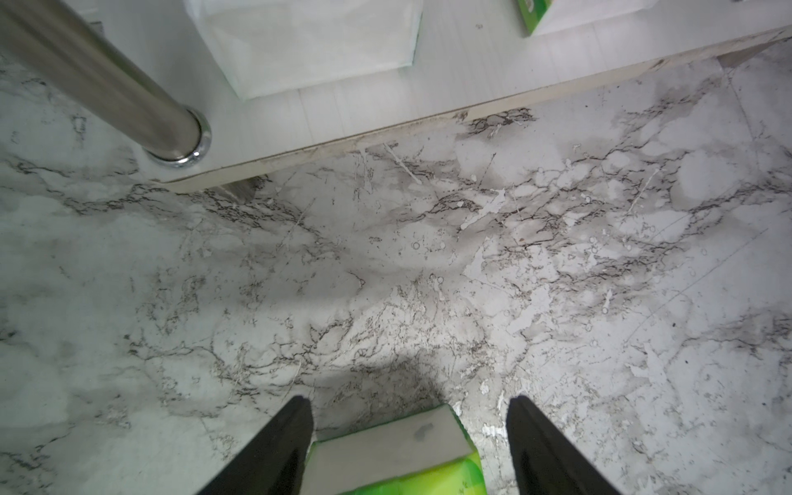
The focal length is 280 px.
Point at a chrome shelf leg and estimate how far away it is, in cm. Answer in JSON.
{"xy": [107, 82], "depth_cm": 8.9}
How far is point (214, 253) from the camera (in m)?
0.19
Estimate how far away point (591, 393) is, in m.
0.22
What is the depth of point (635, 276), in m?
0.23
